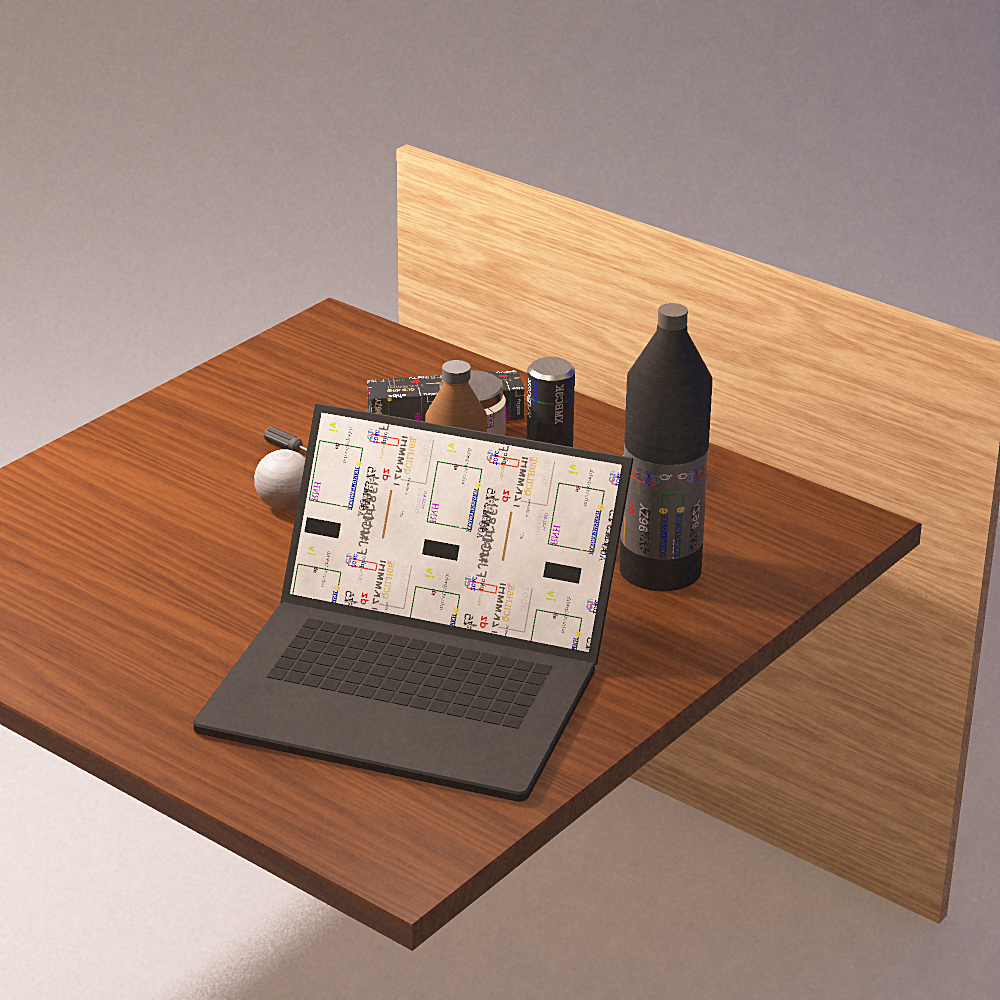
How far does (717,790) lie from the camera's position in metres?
3.437

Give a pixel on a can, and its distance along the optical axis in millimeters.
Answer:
(551, 401), 2854 millimeters

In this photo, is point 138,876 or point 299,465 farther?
point 138,876

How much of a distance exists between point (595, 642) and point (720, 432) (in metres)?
0.661

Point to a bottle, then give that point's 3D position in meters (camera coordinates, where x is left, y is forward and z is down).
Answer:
(666,458), at (-0.171, 2.631, -0.043)

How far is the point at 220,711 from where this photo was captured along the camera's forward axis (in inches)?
98.50

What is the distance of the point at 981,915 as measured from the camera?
329.4cm

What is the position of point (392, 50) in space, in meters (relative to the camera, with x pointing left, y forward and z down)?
(0.246, 5.871, -1.029)

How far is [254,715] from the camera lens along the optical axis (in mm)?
2497

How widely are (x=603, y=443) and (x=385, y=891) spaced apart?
2.749ft

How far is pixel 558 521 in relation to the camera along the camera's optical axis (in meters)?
2.593

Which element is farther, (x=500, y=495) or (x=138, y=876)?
(x=138, y=876)

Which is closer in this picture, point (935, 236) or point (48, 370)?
point (48, 370)

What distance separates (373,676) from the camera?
2.555 meters

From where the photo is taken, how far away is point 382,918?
2273 mm

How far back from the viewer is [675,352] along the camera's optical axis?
2.592 meters

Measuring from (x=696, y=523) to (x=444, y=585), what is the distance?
0.278m

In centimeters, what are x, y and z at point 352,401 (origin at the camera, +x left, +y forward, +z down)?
(17.6, 306.4, -11.8)

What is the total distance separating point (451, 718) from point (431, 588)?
18.0 cm
